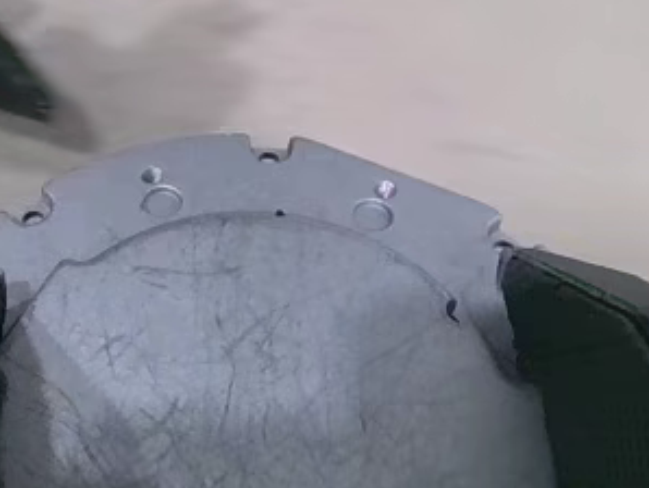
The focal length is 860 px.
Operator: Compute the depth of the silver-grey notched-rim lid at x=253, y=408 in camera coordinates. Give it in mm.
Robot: 94 mm
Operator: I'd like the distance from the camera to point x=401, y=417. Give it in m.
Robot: 0.095 m
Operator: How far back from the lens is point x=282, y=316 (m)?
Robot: 0.102 m
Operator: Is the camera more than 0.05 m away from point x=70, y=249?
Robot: Yes
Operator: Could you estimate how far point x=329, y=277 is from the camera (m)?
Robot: 0.105 m
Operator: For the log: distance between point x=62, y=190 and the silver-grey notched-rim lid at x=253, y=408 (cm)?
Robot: 4.2 cm
